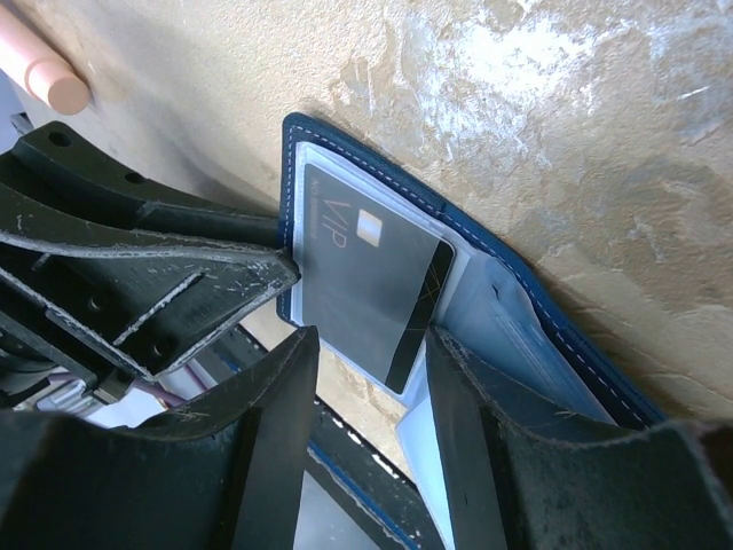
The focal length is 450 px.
If I'm looking through this camera, how far away is the spot at pixel x=411, y=72?
Answer: About 107mm.
Is the spot at pixel x=596, y=20 farther from the camera than the spot at pixel x=558, y=204?
Answer: No.
What depth does the camera see the spot at pixel x=589, y=53 at?
Answer: About 78mm.
How much deeper does the spot at pixel x=176, y=136 sit in the image than the spot at pixel x=254, y=458?
Answer: About 148mm.
